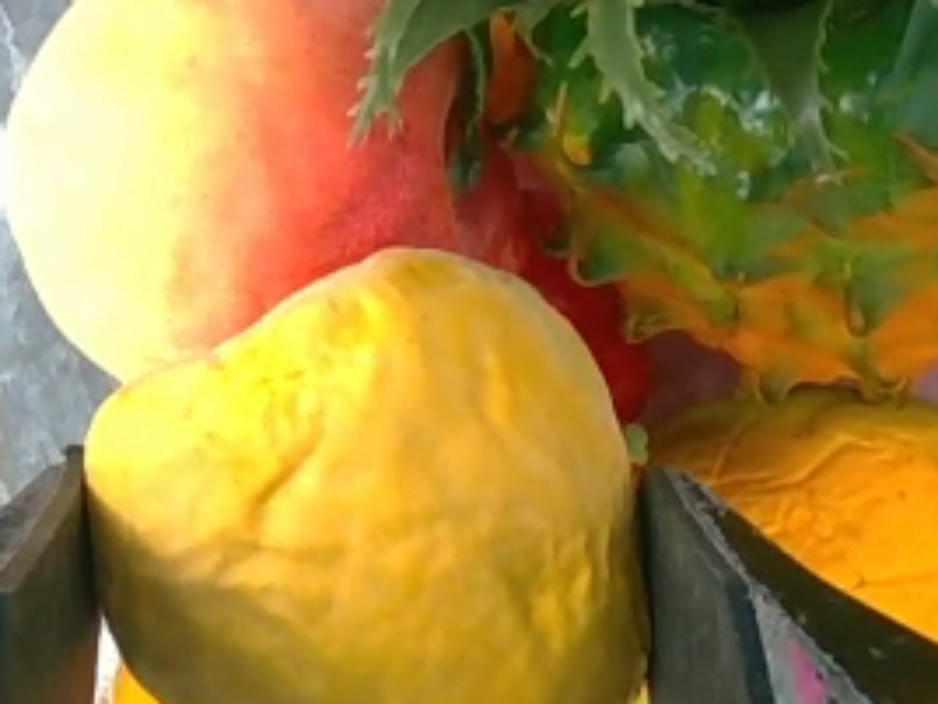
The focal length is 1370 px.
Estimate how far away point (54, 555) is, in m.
0.122
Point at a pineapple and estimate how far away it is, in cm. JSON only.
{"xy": [824, 5], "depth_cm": 14.4}
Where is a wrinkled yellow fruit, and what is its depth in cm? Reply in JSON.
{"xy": [365, 544], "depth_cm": 12.3}
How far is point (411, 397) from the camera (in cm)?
12.7
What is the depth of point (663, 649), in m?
0.137
